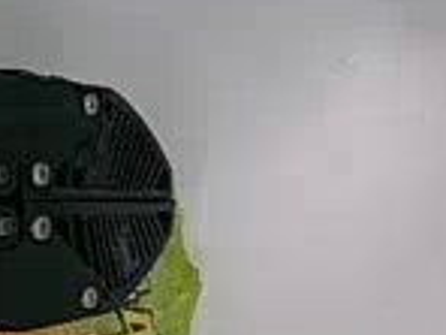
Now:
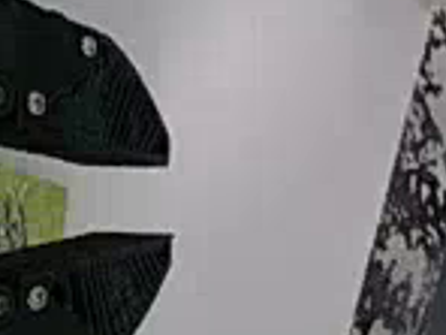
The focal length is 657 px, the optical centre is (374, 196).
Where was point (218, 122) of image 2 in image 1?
out of view
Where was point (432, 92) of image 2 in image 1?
out of view
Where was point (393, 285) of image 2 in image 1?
out of view
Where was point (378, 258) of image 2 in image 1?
out of view
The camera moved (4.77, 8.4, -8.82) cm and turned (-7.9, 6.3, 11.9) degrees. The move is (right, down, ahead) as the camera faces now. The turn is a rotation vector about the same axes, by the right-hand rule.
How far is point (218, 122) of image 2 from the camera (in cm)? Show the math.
Same point in image 1: out of view, so can't triangulate
Estimated depth ≈ 40.7 cm
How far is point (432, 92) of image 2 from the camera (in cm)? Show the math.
Same point in image 1: out of view, so can't triangulate
Estimated depth ≈ 208.5 cm
